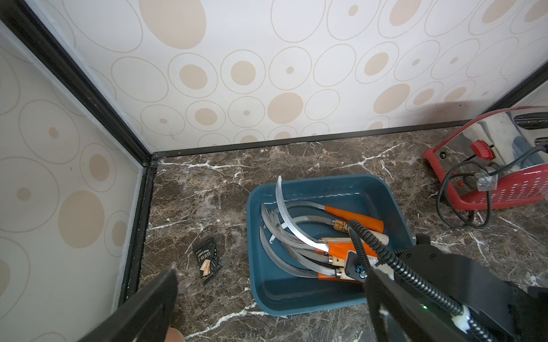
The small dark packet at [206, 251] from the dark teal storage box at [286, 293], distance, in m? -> 0.195 m.
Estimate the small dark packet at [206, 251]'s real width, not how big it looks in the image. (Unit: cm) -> 4.3 cm.
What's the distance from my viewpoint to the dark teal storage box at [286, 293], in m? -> 0.407 m.
